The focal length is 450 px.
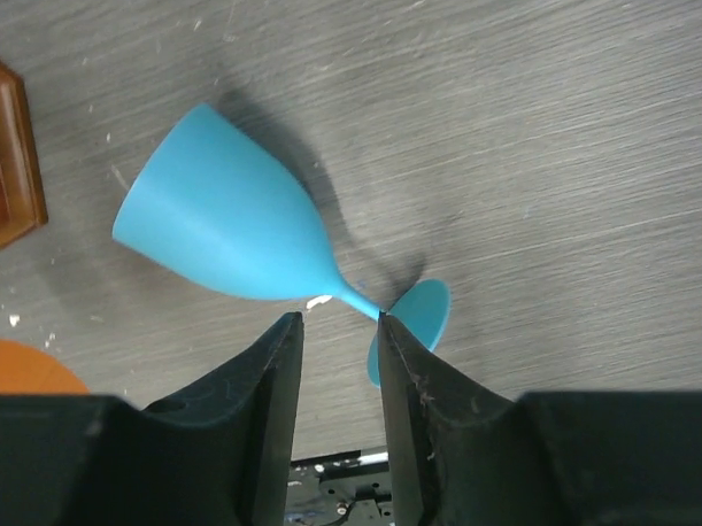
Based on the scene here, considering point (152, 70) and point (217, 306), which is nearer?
point (152, 70)

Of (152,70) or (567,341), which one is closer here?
(152,70)

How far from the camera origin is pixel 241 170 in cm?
21.2

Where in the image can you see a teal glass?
(224, 227)

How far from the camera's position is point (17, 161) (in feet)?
0.858

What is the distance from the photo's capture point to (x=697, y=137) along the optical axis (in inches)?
9.92

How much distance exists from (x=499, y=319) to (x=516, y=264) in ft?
0.142

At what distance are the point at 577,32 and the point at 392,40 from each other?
0.094 m

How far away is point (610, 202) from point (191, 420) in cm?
28.0

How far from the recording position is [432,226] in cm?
28.3

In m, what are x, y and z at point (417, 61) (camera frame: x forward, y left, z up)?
(0.240, -0.035, 0.107)

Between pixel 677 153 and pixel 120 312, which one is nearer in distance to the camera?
pixel 677 153

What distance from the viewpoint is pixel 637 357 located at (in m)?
0.323

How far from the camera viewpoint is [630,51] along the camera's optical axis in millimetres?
234

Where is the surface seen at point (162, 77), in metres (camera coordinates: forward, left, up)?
(0.247, 0.104, 0.103)

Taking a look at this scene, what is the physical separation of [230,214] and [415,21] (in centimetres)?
13.7

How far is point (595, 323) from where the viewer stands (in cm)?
31.1

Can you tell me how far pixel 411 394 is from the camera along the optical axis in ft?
0.268
